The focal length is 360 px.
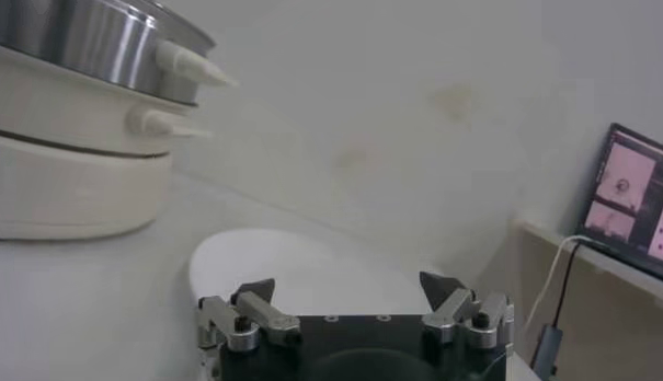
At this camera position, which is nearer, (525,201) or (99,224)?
(99,224)

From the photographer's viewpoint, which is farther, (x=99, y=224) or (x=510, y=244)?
(x=510, y=244)

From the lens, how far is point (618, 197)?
76.3cm

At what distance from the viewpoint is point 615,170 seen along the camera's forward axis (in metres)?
0.763

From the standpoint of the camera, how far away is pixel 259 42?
2.195 ft

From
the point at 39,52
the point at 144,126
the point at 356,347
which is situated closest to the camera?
the point at 356,347

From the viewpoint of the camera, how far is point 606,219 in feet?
2.487

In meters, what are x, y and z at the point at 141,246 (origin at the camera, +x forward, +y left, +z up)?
(0.371, 0.197, -0.059)

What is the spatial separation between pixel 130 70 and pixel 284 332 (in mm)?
269

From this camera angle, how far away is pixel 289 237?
487 mm

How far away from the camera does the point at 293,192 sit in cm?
71.7

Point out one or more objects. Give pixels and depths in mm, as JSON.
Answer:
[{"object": "steamer", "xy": [79, 35], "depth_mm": 268}, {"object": "flat white plate", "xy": [285, 265], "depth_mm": 442}]

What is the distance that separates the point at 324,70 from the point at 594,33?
0.550 metres

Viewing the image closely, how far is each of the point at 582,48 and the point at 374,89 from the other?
17.17 inches

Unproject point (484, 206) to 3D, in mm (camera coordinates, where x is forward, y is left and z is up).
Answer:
(766, -327, -34)

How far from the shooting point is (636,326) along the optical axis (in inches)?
32.72

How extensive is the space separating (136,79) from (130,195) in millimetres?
115

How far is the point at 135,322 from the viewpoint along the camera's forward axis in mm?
262
